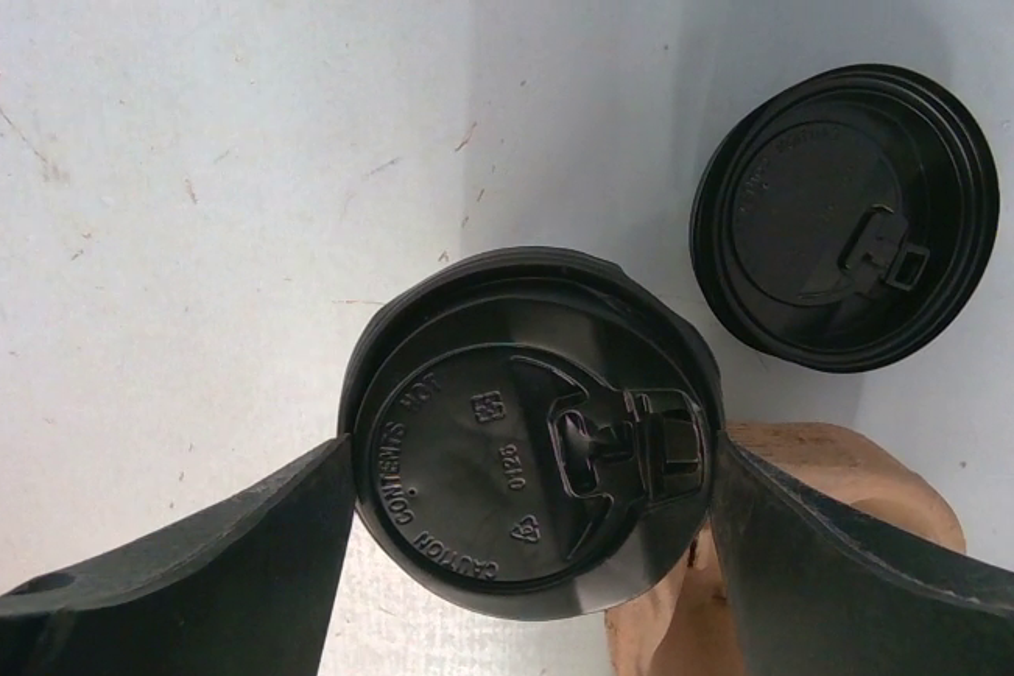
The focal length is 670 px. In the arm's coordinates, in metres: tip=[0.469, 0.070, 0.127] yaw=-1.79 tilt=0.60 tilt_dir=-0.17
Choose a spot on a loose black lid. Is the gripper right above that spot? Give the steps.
Loose black lid: pixel (846, 218)
Spot straight below the gripper: (529, 450)
Error right in the picture ≈ 0.101 m
Error up in the picture ≈ 0.045 m
Picture right, in the arm's axes = (cos(yaw), sin(yaw)) = (cos(-1.79), sin(-1.79)) = (-0.217, -0.976)
Picture up, in the arm's axes = (-sin(yaw), cos(yaw)) = (0.976, -0.217)
Move = error right × picture right + error up × picture up = 0.101 × (-0.217, -0.976) + 0.045 × (0.976, -0.217) = (0.022, -0.108) m
New position = tip + move = (0.469, 0.070) + (0.022, -0.108) = (0.491, -0.038) m
Distance to move = √(0.022² + (-0.108)²) = 0.110 m
Lined up (within 0.02 m)? 0.110 ≥ 0.02, so no
